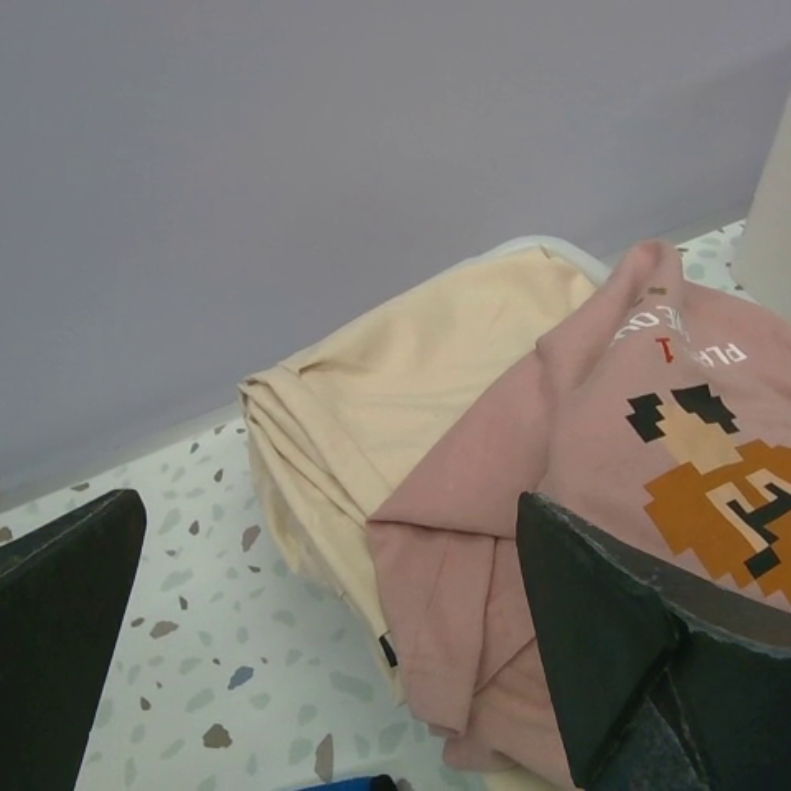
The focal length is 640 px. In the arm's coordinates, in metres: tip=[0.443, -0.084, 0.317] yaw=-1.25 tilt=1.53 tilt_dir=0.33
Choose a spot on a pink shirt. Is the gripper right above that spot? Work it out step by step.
Pink shirt: at (617, 495)
Where the gripper would land: (416, 685)
Gap right in the picture ≈ 0.087 m
Gap up in the picture ≈ 0.052 m
Picture right, in the arm's axes = (cos(yaw), sin(yaw)) = (cos(-1.25), sin(-1.25)) = (0.315, -0.949)
Picture up, in the arm's axes = (-sin(yaw), cos(yaw)) = (0.949, 0.315)
Move = gap right × picture right + gap up × picture up = 0.087 × (0.315, -0.949) + 0.052 × (0.949, 0.315) = (0.077, -0.066) m
Goal = tip + move = (0.443, -0.084) + (0.077, -0.066) = (0.520, -0.150) m
Length of the move = √(0.077² + (-0.066)²) = 0.101 m
Lined up (within 0.02 m)? 0.101 ≥ 0.02, so no
